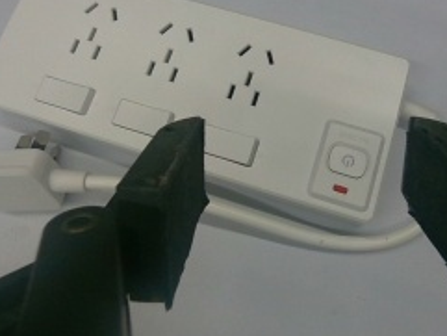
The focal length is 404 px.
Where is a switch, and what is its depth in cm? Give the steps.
Location: (349, 160)
Edges: (328, 156), (366, 167)
Size in pixels = √((366 - 328)² + (167 - 156)²) = 40 px
Actual size ≈ 1.8 cm
Depth = focal length · actual size / size in pixels = 404 · 1.8 / 40 = 18.2 cm
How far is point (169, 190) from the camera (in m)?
0.07
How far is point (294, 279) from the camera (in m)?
0.20
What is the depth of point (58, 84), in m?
0.21
